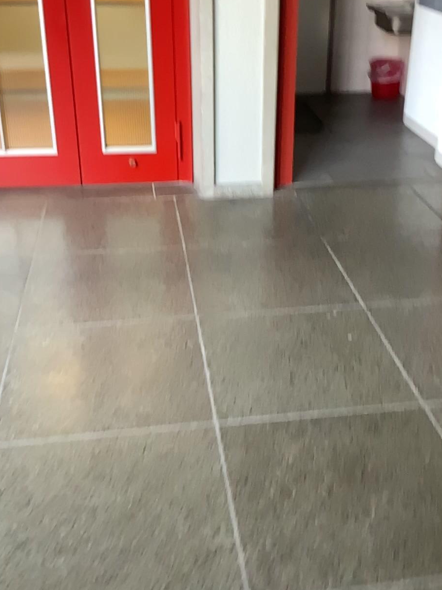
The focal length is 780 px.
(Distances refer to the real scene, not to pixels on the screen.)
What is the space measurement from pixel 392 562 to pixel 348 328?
1.17 meters

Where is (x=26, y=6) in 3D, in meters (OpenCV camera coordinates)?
(-0.99, -1.47, 3.99)

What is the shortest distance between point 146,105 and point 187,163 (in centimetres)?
41

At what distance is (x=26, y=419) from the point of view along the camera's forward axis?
2.48 metres

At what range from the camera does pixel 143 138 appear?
15.7ft

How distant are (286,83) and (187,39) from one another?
58 centimetres

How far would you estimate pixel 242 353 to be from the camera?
2.81m

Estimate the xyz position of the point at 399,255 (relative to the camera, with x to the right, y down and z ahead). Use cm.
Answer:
(83, -18, 358)

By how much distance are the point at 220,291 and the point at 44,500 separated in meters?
1.31

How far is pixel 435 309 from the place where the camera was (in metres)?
3.10

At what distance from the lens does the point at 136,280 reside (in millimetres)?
3332

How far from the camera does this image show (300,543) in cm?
200

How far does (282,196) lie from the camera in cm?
428

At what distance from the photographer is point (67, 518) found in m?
2.10

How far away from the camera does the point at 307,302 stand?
10.4ft

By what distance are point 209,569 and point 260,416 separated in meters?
0.64

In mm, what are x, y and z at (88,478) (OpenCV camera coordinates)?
(-368, 511, 2234)
